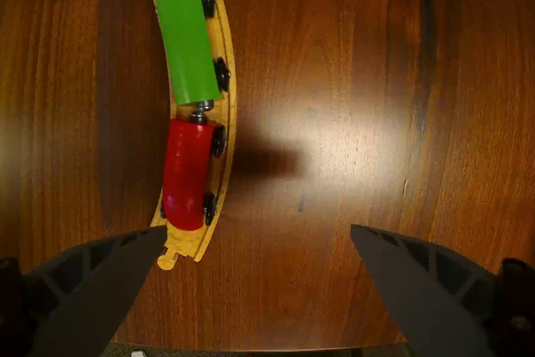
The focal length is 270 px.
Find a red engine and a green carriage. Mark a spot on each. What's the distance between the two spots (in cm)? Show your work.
Red engine: at (185, 173), depth ≈ 13.5 cm
Green carriage: at (183, 27), depth ≈ 11.9 cm
Offset in the image plane ≈ 6.8 cm
Depth offset = 13.5 − 11.9 = 1.6 cm
Distance = √(offset in the image plane² + depth offset²) = √(6.8² + 1.6²) = 7.0 cm
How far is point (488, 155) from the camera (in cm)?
18.3
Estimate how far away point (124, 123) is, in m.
0.170
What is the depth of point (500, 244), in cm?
19.8
